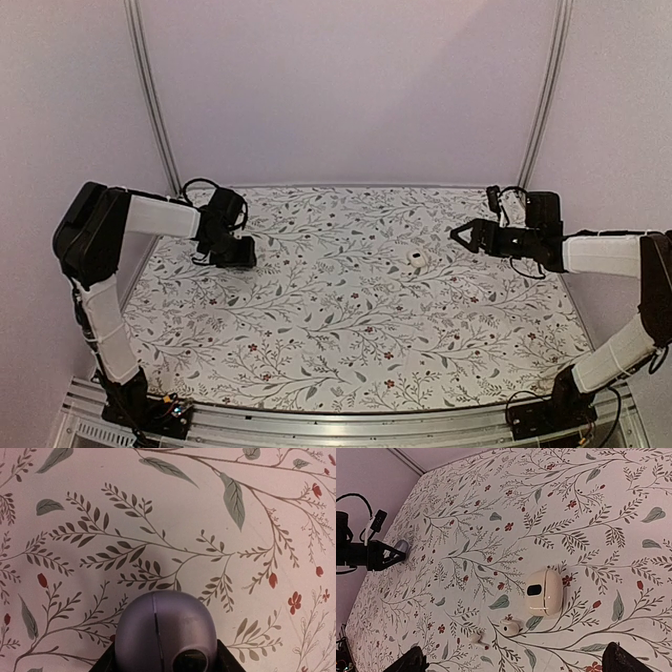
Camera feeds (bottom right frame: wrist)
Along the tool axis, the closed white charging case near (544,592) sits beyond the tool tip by 0.124 m.
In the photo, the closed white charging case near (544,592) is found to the right of the gripper.
